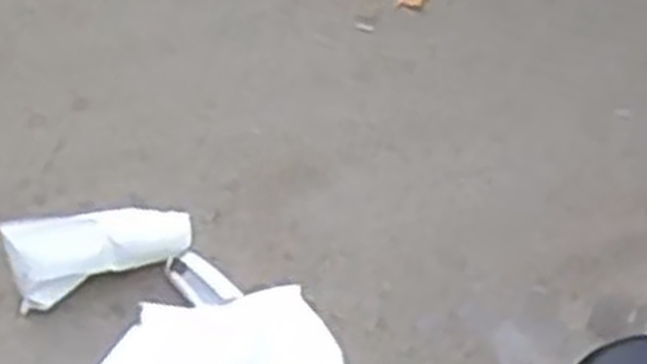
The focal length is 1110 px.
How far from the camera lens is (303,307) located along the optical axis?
179.0 cm

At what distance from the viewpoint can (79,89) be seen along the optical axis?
6.815ft

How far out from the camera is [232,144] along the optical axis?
2.040m

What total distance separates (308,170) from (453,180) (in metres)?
0.268

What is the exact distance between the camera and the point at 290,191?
2.013 metres

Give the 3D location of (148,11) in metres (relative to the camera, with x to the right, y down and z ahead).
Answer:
(-0.365, -0.354, 2.274)

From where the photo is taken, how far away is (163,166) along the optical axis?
1.993 m

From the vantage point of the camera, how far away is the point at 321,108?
85.90 inches

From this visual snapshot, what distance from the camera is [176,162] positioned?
199.7cm

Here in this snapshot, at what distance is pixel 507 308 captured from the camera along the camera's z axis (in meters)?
1.876

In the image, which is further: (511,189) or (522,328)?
(511,189)

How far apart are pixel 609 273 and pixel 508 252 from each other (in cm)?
17.0

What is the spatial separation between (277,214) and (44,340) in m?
0.486

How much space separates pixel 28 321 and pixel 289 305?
414mm

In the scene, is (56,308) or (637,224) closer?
(56,308)

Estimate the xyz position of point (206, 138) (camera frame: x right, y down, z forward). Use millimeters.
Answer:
(-216, -80, 2026)

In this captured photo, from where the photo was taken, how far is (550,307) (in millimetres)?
1880

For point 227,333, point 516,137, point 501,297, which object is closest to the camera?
point 227,333

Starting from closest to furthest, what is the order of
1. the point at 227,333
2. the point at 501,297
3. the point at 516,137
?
1. the point at 227,333
2. the point at 501,297
3. the point at 516,137

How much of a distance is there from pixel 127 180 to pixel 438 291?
57.9 centimetres

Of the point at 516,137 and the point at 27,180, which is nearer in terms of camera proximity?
the point at 27,180

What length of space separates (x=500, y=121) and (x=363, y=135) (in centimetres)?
25.9

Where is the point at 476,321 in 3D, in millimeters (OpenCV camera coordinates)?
(244, 224, 1838)
